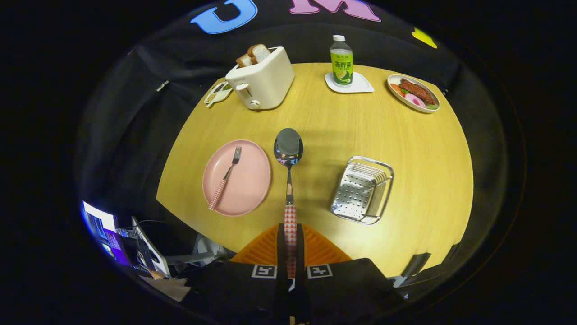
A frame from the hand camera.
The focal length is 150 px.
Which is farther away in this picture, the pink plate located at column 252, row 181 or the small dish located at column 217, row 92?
the small dish
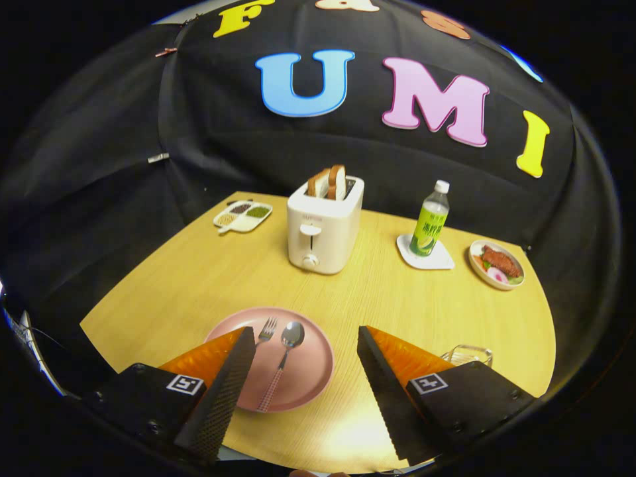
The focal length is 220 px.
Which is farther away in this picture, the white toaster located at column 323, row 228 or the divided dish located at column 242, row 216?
the divided dish
